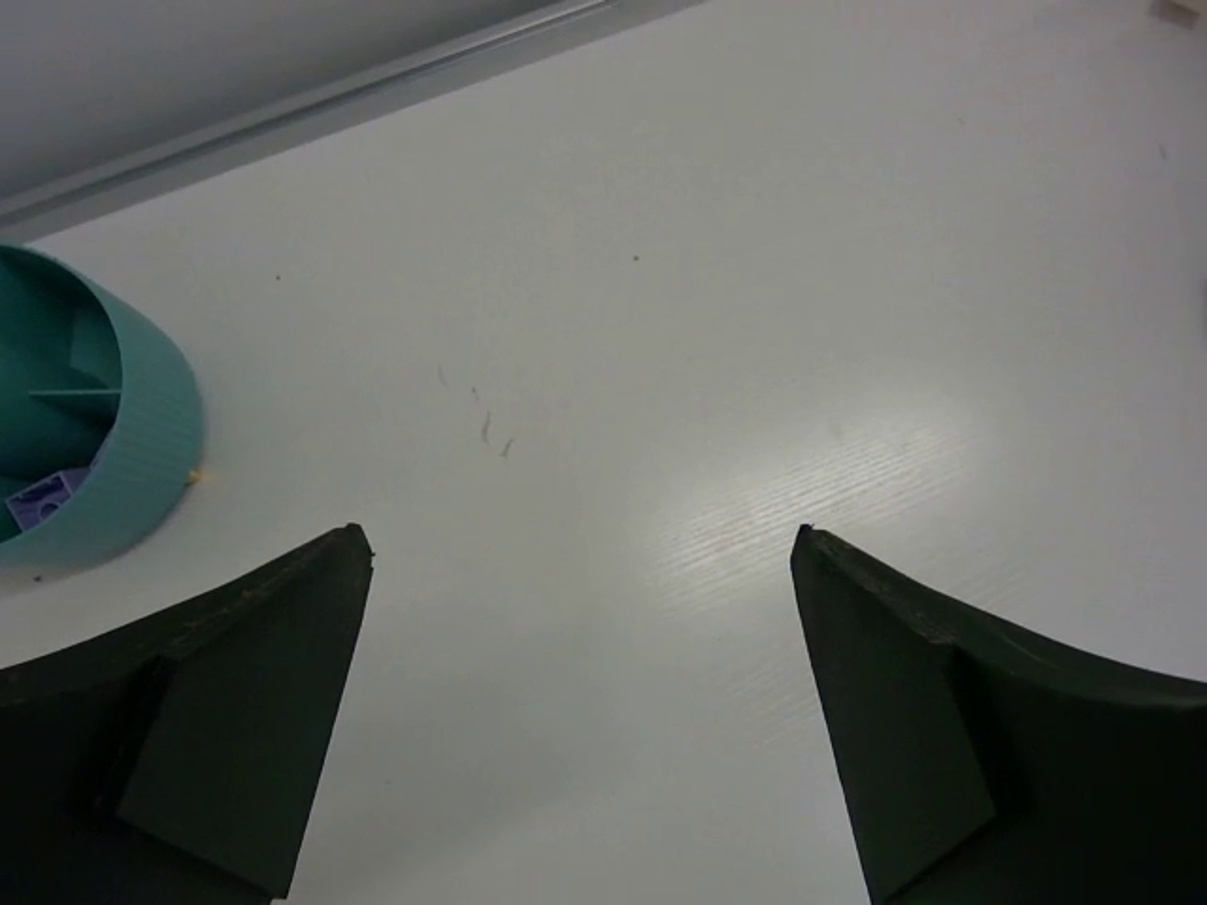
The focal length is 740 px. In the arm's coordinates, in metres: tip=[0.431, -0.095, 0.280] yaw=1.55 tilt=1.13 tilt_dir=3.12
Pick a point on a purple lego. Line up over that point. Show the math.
Purple lego: pixel (31, 500)
Where the gripper would land: (591, 611)
Offset right in the picture ~ -0.268 m
Offset up in the picture ~ 0.049 m
Picture right, in the arm's axes = (cos(yaw), sin(yaw)) = (cos(1.55), sin(1.55)) = (0.021, 1.000)
Picture up, in the arm's axes = (-sin(yaw), cos(yaw)) = (-1.000, 0.021)
Move = offset right * picture right + offset up * picture up = -0.268 * (0.021, 1.000) + 0.049 * (-1.000, 0.021) = (-0.055, -0.267) m
New position = tip + move = (0.431, -0.095) + (-0.055, -0.267) = (0.376, -0.362) m
Length of the move = sqrt((-0.055)**2 + (-0.267)**2) = 0.273 m
Lined up before moving (within 0.02 m)? 0.273 >= 0.02, so no
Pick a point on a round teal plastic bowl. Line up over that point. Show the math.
Round teal plastic bowl: pixel (148, 457)
Where the gripper would land: (591, 611)
Offset right in the picture ~ -0.211 m
Offset up in the picture ~ 0.069 m
Picture right, in the arm's axes = (cos(yaw), sin(yaw)) = (cos(1.55), sin(1.55)) = (0.021, 1.000)
Picture up, in the arm's axes = (-sin(yaw), cos(yaw)) = (-1.000, 0.021)
Move = offset right * picture right + offset up * picture up = -0.211 * (0.021, 1.000) + 0.069 * (-1.000, 0.021) = (-0.073, -0.210) m
New position = tip + move = (0.431, -0.095) + (-0.073, -0.210) = (0.358, -0.305) m
Length of the move = sqrt((-0.073)**2 + (-0.210)**2) = 0.222 m
Lined up before moving (within 0.02 m)? 0.222 >= 0.02, so no
